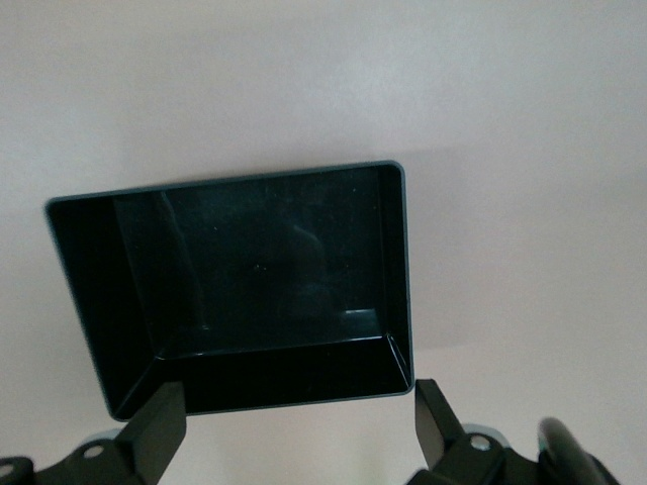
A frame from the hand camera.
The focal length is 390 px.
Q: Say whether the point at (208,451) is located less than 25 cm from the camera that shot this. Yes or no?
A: No.
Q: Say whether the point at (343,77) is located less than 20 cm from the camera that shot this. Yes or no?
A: No.
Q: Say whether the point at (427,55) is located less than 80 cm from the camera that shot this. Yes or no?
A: Yes.
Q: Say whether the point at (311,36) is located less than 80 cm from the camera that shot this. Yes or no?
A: Yes.
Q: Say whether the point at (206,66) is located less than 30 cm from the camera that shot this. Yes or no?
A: No.
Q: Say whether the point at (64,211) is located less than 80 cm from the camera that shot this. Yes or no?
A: Yes.
